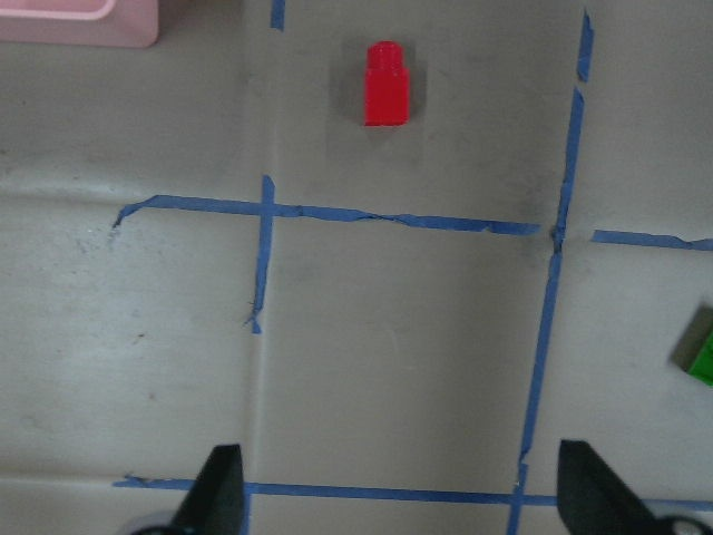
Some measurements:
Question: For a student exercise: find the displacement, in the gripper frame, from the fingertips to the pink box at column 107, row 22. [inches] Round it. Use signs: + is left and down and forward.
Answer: +6, -7, +6

